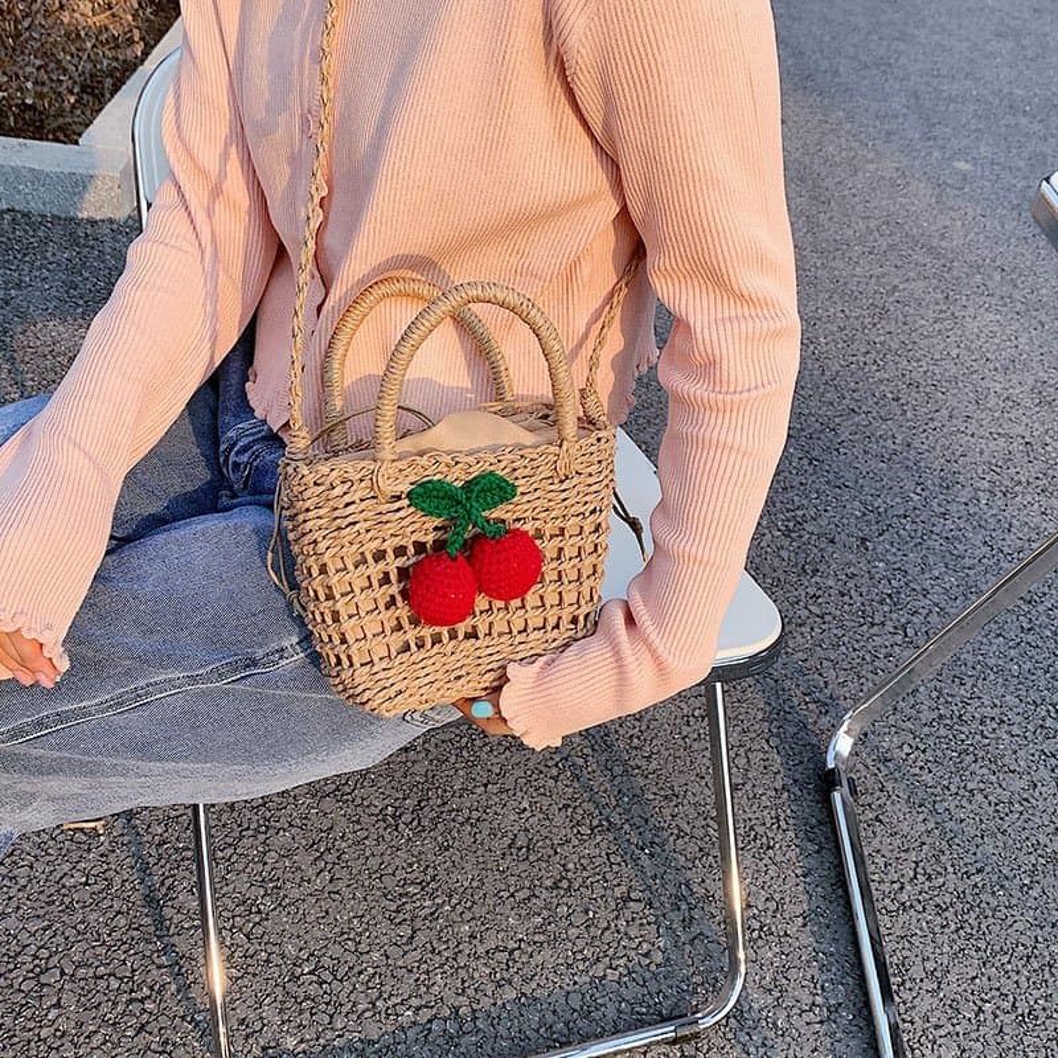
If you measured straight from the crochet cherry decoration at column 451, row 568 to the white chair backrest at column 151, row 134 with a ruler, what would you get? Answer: around 62.0 cm
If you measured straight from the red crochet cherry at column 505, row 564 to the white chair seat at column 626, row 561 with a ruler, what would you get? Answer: around 24.9 cm
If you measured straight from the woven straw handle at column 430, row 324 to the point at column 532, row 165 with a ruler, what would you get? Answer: around 11.3 cm
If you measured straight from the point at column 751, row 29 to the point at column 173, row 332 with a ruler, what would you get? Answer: around 45.4 cm
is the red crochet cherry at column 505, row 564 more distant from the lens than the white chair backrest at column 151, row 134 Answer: nope
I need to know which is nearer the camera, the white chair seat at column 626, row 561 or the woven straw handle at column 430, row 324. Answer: the woven straw handle
